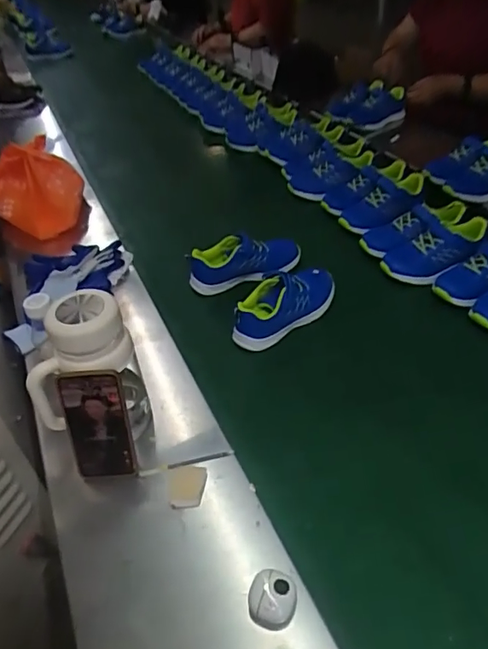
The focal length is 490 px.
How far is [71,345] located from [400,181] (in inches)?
34.12

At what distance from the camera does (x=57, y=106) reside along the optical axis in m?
2.380

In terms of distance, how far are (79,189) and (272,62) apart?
965 millimetres

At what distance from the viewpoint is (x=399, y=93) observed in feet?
4.639

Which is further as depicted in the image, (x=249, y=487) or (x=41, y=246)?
(x=41, y=246)

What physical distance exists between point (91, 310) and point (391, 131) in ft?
3.737

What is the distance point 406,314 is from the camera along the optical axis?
881mm

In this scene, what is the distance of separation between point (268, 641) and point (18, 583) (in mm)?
513

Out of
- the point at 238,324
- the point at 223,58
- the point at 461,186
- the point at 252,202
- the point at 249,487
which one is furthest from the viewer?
the point at 223,58

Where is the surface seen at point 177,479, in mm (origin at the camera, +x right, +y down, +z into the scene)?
(-89, 205, 653)

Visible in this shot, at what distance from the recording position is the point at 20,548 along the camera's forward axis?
0.822 meters

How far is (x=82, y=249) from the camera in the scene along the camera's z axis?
1.041 meters

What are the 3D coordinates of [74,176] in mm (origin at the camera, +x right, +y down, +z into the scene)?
(-449, -392, 1306)

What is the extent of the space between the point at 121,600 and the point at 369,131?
1298 millimetres

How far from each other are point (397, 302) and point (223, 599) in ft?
1.962

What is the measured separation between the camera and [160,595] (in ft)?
1.755

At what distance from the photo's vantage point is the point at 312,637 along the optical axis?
506 millimetres

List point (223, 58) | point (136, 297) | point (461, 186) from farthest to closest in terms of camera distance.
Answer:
point (223, 58), point (461, 186), point (136, 297)

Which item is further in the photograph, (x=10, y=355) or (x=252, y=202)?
(x=252, y=202)

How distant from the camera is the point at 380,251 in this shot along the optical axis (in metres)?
0.993

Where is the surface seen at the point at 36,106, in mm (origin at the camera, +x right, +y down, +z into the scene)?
(-863, -909, 2049)

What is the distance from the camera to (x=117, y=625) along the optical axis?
0.515m

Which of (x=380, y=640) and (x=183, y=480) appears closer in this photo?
(x=380, y=640)
